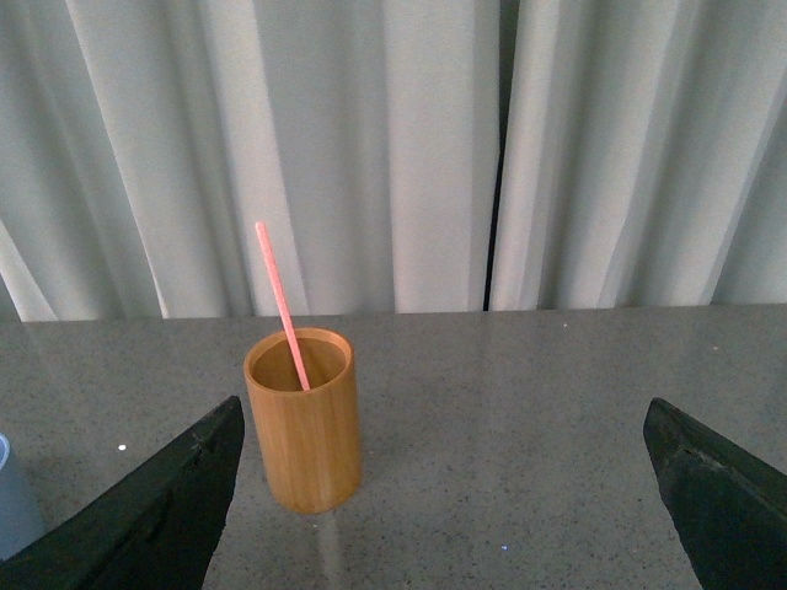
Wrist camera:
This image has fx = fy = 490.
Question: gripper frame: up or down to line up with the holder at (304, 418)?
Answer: Move the gripper down.

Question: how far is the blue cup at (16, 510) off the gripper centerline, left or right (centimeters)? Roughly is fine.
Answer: Approximately 27 cm to the left.

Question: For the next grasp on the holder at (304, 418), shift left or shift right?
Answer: Left, as far as I can tell.

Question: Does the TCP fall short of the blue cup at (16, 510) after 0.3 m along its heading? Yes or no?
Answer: No

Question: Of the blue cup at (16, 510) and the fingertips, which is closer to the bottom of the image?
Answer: The blue cup at (16, 510) is closer to the bottom edge than the fingertips.

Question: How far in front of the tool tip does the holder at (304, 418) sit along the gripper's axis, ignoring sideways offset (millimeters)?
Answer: About 177 mm, forward only.

